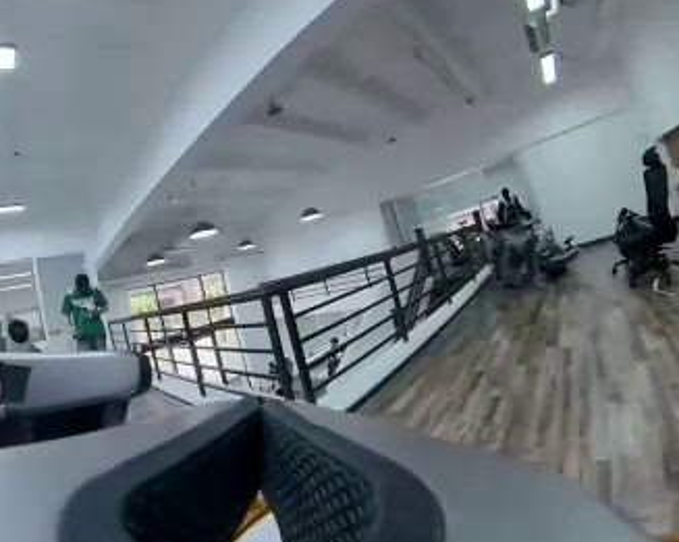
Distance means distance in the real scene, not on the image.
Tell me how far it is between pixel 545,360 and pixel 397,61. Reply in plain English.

3.99 metres

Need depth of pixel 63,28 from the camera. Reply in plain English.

It's roughly 1.56 metres from the lens.

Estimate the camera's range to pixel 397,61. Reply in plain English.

Looks like 3.91 metres.

